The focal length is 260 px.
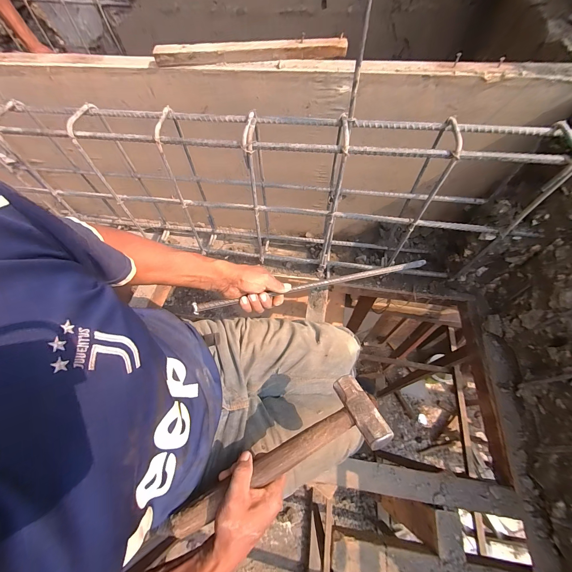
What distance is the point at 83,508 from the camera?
0.187 metres

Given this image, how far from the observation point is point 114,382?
219 mm

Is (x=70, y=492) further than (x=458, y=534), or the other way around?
(x=458, y=534)

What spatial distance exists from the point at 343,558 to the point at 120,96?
0.984 metres

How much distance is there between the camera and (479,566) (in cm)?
45.4

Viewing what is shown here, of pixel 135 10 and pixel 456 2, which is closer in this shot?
pixel 456 2

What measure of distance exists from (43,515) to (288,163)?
2.075 feet

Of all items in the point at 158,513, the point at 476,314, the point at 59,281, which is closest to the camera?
the point at 59,281

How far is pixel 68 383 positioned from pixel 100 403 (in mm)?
31

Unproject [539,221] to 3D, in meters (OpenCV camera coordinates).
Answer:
(0.458, -0.116, 0.479)

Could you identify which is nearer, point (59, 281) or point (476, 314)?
point (59, 281)

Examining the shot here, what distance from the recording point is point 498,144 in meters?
0.431

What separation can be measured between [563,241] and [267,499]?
64.4 cm

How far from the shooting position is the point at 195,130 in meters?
0.504

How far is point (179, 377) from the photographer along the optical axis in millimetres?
326

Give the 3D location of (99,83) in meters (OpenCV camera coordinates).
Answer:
(-0.378, -0.410, 0.537)

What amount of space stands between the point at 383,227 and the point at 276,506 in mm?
620

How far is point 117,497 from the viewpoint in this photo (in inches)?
8.48

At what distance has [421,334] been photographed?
7.619 feet

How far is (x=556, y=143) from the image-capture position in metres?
0.421

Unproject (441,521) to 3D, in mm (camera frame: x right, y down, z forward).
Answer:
(284, 431, 484)

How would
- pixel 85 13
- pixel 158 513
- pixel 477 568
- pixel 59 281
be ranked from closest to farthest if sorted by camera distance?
pixel 59 281 → pixel 158 513 → pixel 477 568 → pixel 85 13

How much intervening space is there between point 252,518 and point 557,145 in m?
0.707
